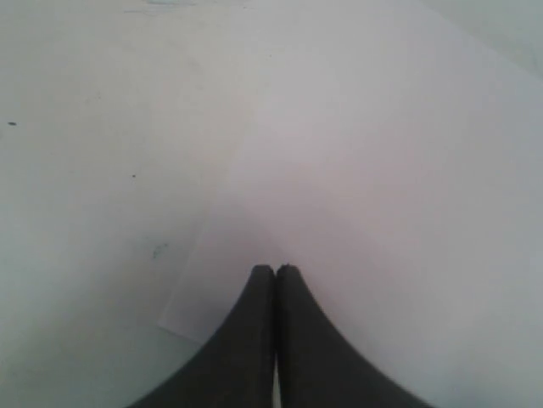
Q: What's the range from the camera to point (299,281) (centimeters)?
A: The depth of point (299,281) is 10.6 cm.
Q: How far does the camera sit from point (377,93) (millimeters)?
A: The range from the camera to point (377,93) is 193 mm.
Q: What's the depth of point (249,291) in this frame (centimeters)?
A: Point (249,291) appears at a camera distance of 9.8 cm.
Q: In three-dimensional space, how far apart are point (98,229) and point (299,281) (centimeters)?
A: The segment joining point (98,229) and point (299,281) has a length of 6.1 cm.
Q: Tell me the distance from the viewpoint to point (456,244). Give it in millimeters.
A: The range from the camera to point (456,244) is 172 mm.
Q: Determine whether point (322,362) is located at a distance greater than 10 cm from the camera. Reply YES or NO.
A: NO
